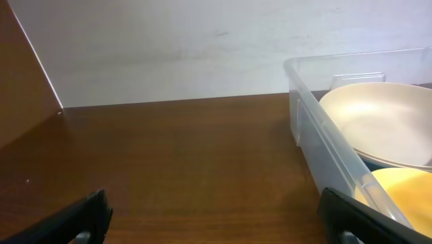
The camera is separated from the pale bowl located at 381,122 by 375 millimeters.
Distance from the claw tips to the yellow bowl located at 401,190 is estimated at 240 millimeters.
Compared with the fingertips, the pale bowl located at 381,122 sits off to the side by 285 millimeters right.
